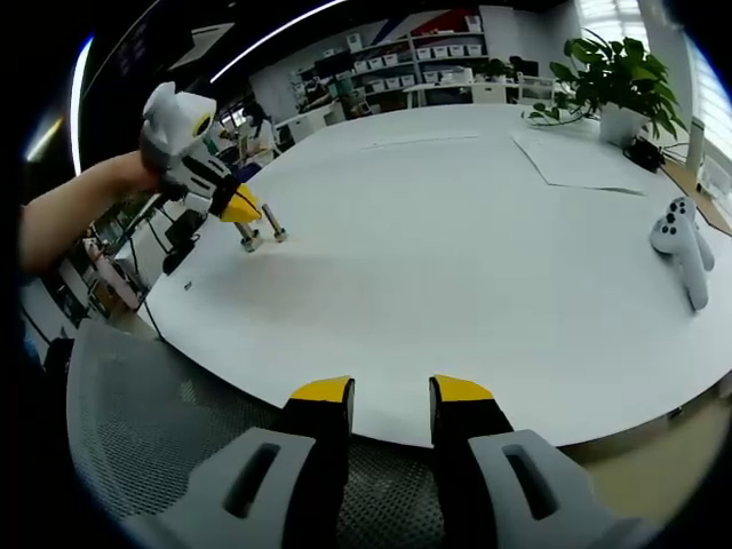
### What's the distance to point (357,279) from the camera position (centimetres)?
approximately 23.7cm

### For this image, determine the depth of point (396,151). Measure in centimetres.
approximately 48.3cm

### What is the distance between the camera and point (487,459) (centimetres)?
approximately 4.7cm

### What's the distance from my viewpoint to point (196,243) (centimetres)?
approximately 48.2cm

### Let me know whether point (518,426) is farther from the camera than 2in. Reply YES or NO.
YES

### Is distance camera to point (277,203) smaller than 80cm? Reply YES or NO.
YES

